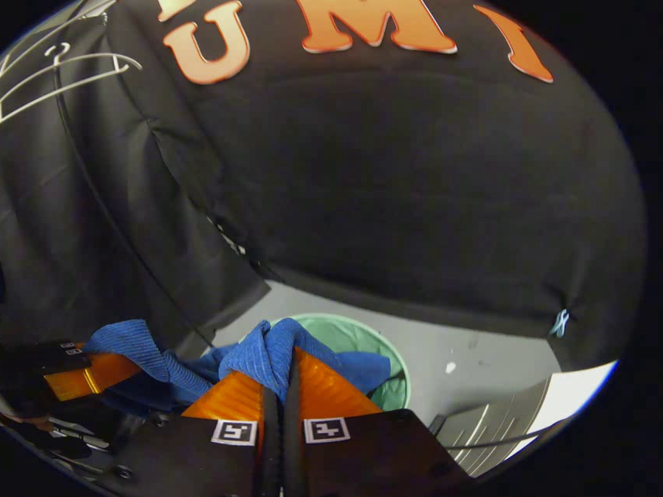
Of the spot at pixel (194, 137) and the blue garment at (274, 349), the one with the larger depth is the spot at pixel (194, 137).
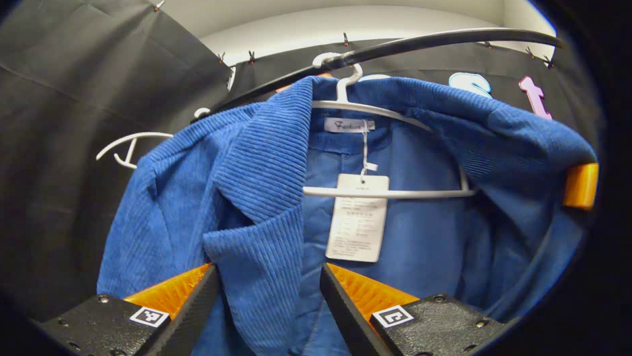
Of the spot at pixel (403, 103) and the spot at pixel (169, 199), the one with the larger depth is the spot at pixel (403, 103).
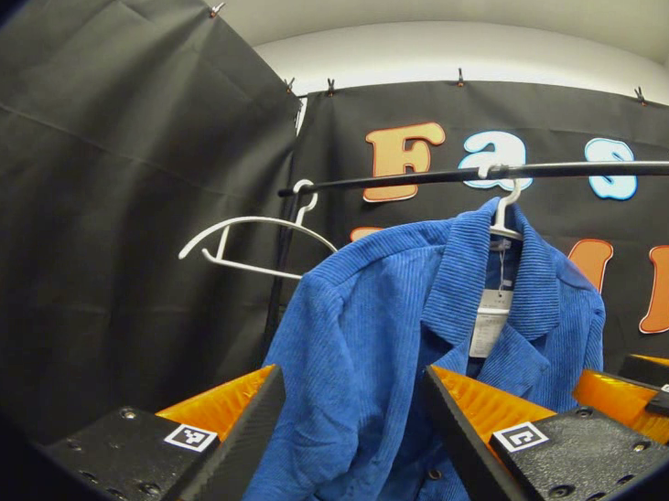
Of the spot at pixel (208, 34) and the blue jacket at (405, 369), the one with the larger depth is the spot at pixel (208, 34).
